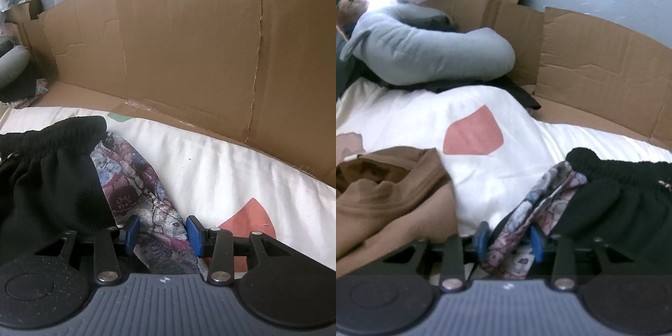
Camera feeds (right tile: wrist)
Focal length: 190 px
Is the gap between the camera and the white sheet at (x=497, y=168) smaller than 0.14 m?
No

Quick check: how far is the white sheet at (x=497, y=168) from the grey neck pillow at (x=433, y=52)?
0.170 m

Which of these is closer to the viewer: the grey neck pillow at (x=433, y=52) or the crumpled brown garment at (x=376, y=202)?
The crumpled brown garment

Give the depth of the spot at pixel (x=434, y=162) relative to the camera.
0.170 m

Give me the depth of the spot at pixel (x=592, y=158).
0.182 m

Can you tell me whether the spot at pixel (x=512, y=181) or the spot at pixel (x=375, y=101) is closer to the camera?
The spot at pixel (x=512, y=181)

